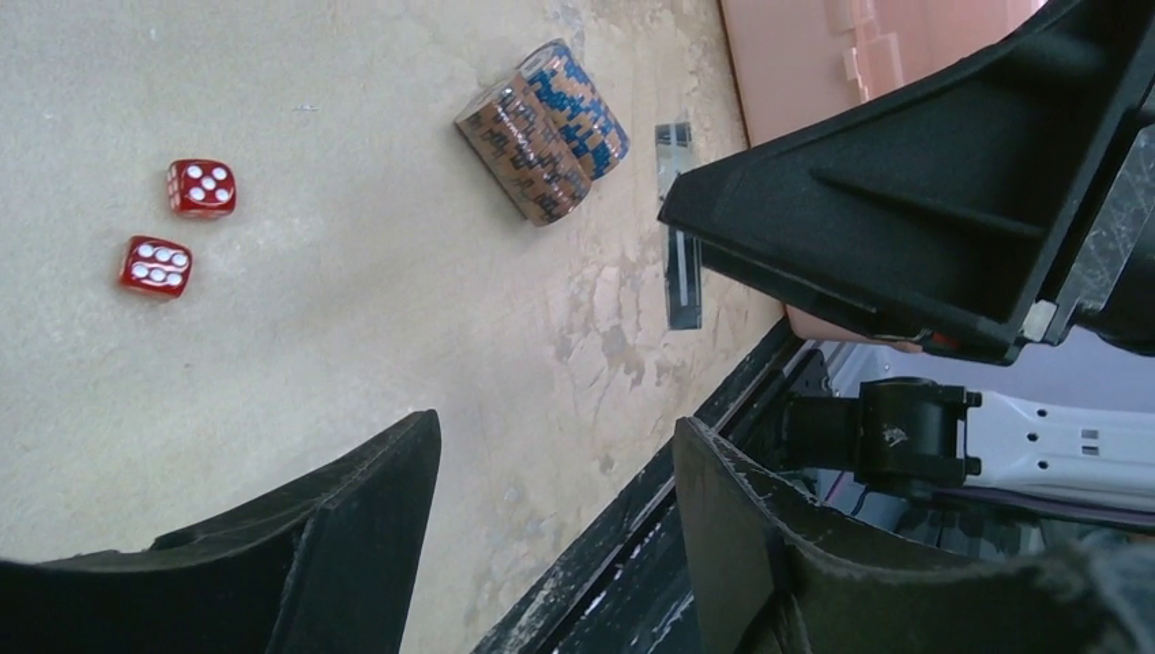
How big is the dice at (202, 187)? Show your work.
Physical size ≈ 2.0 cm
Endpoints: (202, 160), (202, 217)
Apparent size = 217 - 160 = 57 px
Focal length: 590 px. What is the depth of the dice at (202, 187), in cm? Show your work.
Depth = focal length × physical size / apparent size = 590 × 2.0 / 57 = 20.7 cm
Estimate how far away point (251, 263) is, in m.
0.227
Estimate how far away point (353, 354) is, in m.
0.255
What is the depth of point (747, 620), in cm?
8.3
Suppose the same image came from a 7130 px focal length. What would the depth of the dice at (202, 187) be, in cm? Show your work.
Depth = focal length × physical size / apparent size = 7130 × 2.0 / 57 = 250.2 cm
